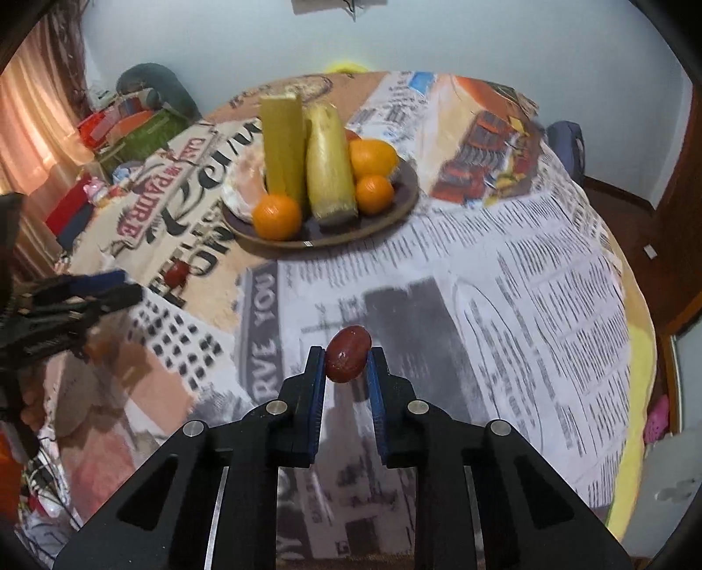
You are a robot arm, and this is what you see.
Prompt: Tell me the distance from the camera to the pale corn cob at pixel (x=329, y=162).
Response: 0.189 m

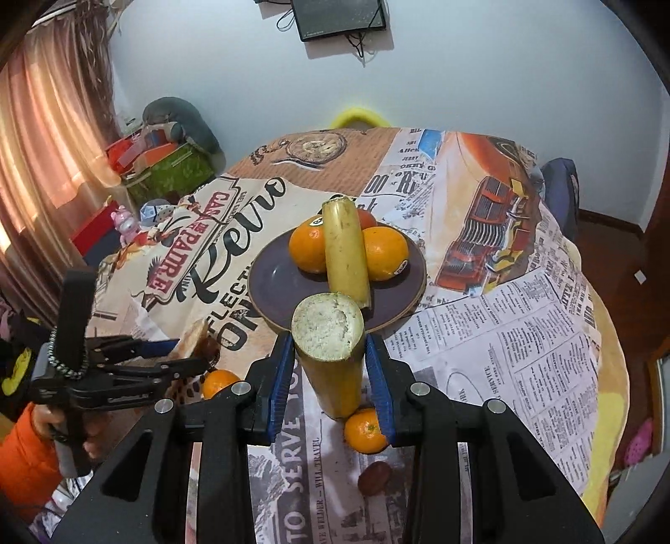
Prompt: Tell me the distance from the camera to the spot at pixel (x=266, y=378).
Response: 0.083 m

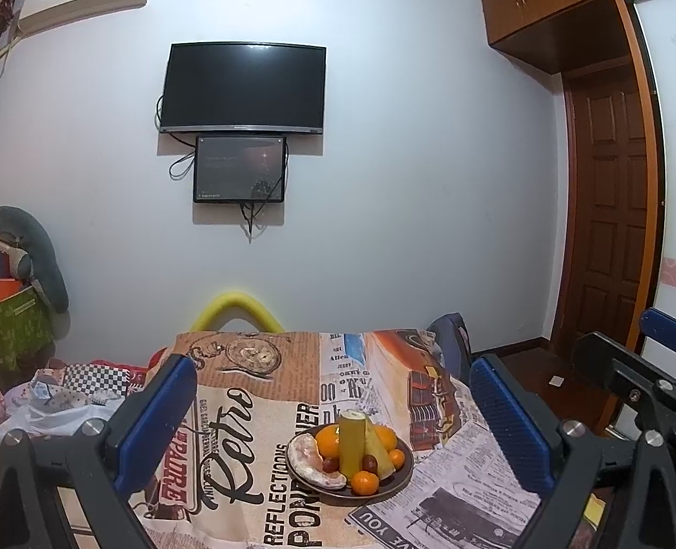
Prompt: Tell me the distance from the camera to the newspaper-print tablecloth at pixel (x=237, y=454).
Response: 0.444 m

